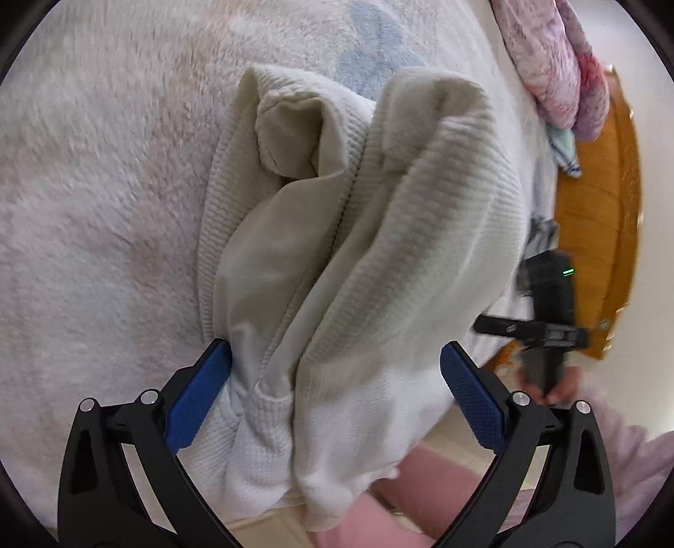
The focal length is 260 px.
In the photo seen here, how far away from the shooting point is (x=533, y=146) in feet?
1.848

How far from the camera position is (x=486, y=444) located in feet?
0.210

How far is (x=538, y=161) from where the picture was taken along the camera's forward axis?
0.645 meters

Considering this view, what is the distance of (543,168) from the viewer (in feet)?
2.321

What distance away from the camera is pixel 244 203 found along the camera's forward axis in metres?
0.102
